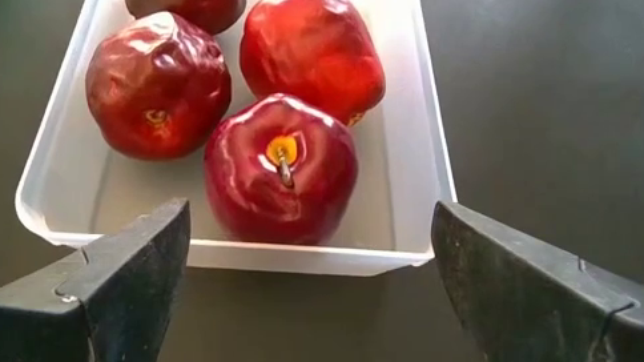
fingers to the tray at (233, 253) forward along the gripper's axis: 3 in
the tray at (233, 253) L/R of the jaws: left
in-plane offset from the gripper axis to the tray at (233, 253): 1 in to the left; 2 in down
